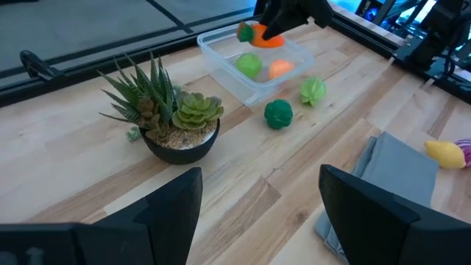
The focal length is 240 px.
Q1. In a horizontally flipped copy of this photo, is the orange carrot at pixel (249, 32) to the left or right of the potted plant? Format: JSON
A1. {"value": "left"}

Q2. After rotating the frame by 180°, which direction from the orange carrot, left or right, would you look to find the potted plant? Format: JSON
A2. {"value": "right"}

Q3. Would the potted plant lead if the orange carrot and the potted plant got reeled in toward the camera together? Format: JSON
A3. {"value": "yes"}

